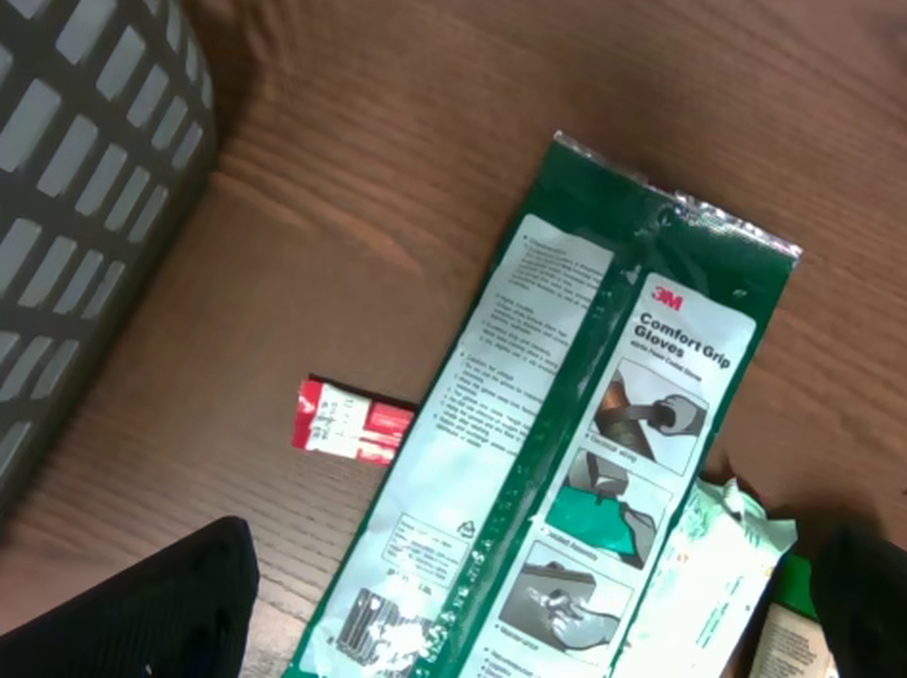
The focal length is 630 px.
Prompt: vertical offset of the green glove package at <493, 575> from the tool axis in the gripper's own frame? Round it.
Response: Down: 6 in

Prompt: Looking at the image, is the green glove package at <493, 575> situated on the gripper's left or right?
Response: Left

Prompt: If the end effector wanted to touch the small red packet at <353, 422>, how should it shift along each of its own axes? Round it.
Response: Left: 3 in, down: 4 in, forward: 7 in

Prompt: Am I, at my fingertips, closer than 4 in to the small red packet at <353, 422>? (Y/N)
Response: N

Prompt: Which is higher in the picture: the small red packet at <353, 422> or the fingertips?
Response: The small red packet at <353, 422>

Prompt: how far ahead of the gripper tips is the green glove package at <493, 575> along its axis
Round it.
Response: 5 in

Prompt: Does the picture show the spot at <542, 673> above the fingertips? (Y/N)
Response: N

